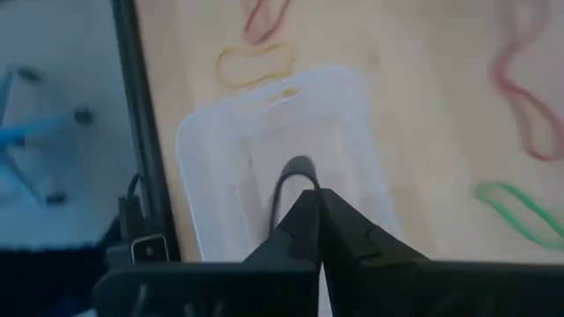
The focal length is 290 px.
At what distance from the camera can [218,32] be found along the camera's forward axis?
0.957 ft

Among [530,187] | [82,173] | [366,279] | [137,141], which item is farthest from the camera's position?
[82,173]

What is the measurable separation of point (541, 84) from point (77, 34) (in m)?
1.07

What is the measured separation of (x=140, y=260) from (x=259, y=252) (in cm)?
22.2

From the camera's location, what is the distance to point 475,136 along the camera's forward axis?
243mm

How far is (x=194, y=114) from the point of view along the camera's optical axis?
11.40 inches

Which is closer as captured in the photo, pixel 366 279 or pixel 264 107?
pixel 366 279

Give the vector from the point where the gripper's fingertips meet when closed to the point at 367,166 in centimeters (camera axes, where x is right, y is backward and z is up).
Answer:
(6.7, -14.7, 1.0)

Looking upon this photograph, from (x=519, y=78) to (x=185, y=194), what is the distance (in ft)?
1.04

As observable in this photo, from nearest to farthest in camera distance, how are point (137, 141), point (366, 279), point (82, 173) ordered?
point (366, 279) < point (137, 141) < point (82, 173)

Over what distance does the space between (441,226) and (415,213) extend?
0.02m

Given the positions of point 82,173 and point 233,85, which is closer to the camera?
point 233,85

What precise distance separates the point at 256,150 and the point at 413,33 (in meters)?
0.18

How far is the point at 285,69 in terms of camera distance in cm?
27.7

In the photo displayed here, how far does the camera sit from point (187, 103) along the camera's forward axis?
0.957ft

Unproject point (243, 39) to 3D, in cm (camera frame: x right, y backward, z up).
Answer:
(-3.7, -28.6, 11.9)

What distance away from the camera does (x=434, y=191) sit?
24.6 cm

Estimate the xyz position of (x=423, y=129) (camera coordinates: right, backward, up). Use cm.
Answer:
(12.5, -25.1, 2.5)

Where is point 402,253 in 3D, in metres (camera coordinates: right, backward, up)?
(0.026, -0.061, -0.021)

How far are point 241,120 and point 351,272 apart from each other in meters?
0.23

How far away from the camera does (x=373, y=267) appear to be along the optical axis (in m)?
0.06

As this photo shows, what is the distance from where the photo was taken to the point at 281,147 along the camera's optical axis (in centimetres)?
27.0

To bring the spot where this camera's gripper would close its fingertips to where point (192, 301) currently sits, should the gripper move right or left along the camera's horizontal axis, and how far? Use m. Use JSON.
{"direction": "left", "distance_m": 0.021}

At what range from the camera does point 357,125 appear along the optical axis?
0.26 metres

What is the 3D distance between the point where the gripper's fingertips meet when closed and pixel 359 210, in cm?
15.9

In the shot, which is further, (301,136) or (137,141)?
(137,141)

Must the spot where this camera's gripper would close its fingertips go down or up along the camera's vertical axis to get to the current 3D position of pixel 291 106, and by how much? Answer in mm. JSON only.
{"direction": "up", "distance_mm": 68}
